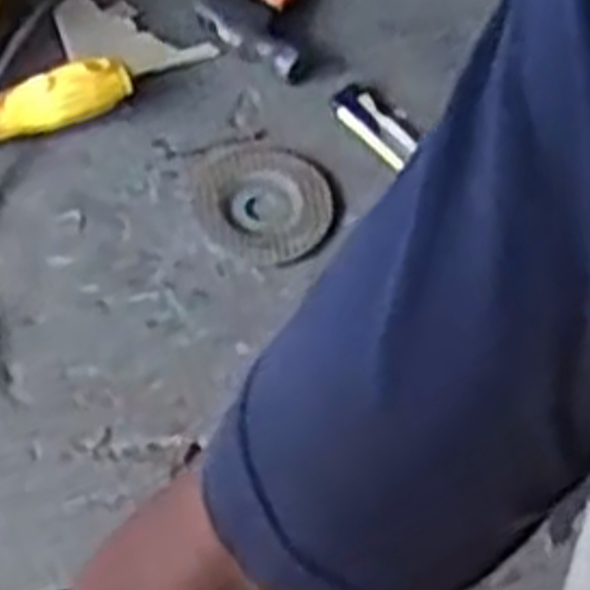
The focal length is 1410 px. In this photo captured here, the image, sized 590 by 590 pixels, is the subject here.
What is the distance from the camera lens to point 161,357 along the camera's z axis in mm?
697

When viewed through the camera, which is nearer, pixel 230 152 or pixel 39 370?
pixel 39 370

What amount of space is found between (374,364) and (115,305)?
0.422 metres

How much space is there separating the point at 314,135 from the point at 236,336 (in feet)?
0.451

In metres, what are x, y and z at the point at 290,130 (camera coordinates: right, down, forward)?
(-0.002, -0.091, 0.782)

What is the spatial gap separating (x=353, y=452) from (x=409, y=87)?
0.517 meters

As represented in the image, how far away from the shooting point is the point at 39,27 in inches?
30.64

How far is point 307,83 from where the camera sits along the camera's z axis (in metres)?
0.798

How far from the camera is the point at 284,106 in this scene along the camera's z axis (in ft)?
2.595

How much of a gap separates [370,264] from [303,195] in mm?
444

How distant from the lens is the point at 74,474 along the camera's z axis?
66.2 cm

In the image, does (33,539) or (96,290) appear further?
(96,290)

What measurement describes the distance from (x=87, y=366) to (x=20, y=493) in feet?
0.238

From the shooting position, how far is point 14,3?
0.850m

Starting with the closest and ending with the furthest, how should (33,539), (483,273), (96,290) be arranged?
(483,273)
(33,539)
(96,290)

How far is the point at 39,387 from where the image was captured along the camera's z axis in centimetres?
68.6

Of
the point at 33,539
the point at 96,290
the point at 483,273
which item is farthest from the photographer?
the point at 96,290

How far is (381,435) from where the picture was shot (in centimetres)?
30.4

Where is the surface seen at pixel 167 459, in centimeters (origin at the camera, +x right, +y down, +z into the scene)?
(-5.9, 7.7, 66.6)

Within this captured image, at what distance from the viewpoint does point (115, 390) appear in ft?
2.251

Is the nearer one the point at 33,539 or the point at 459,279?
the point at 459,279

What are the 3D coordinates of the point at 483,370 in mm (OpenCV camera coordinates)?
(39, 16, 290)

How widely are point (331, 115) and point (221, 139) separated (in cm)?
6.3
